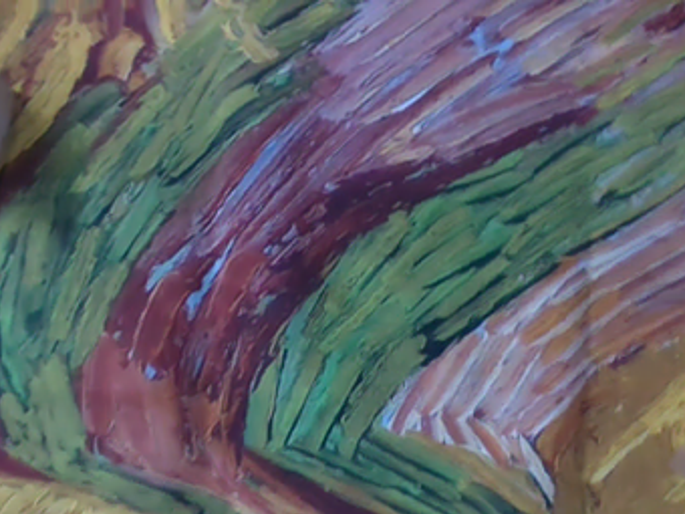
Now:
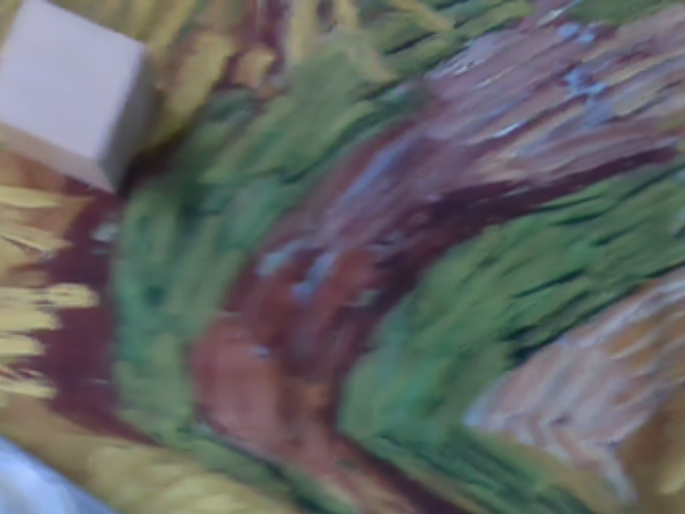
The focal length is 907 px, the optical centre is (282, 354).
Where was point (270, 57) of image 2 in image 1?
[138, 43]
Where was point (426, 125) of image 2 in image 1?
[319, 106]
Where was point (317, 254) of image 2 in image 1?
[207, 261]
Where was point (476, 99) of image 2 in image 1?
[369, 70]
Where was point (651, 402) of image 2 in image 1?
[574, 387]
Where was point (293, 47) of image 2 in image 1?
[163, 29]
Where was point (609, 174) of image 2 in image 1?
[520, 143]
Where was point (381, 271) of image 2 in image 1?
[279, 272]
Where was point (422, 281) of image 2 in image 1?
[324, 279]
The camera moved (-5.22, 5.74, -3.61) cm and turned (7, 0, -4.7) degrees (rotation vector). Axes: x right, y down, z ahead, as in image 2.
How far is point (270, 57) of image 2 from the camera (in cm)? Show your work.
Same point in image 1: (138, 43)
Lens distortion: small
Corrected for the turn = (138, 43) rotated by (-7, 0, 4.7) degrees = (164, 152)
Shift in x = 164 − 270 = -106 px
Pixels from centre = 164 − 282 = -118 px
Depth = (focal length × move right − pixels from centre × move ahead) / shift = (907 × (-5.22) − (-118) × (-3.61)) / (-106) = (-4734.54 − 425.98) / (-106) = -5160.52 / (-106) = 48.7 cm
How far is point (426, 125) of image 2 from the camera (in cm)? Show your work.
Same point in image 1: (319, 106)
Lens distortion: small
Corrected for the turn = (319, 106) rotated by (-7, 0, 4.7) degrees = (333, 225)
Shift in y = 225 − 125 = 100 px
Pixels from centre = 225 − 354 = -129 px
Depth = (focal length × move down − pixels from centre × move ahead) / shift = (907 × 5.74 − (-129) × (-3.61)) / 100 = (5206.18 − 465.69) / 100 = 4740.49 / 100 = 47.4 cm
